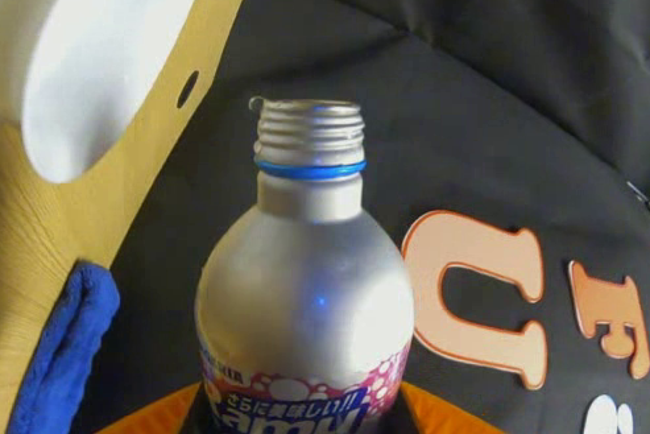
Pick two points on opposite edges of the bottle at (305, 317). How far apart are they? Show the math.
Real size ≈ 5.6 cm
Opposite edges: (195, 317), (413, 317)
Size in pixels = 413 - 195 = 218 px
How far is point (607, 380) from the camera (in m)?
0.621
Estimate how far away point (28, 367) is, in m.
0.287
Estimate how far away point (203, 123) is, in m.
0.624
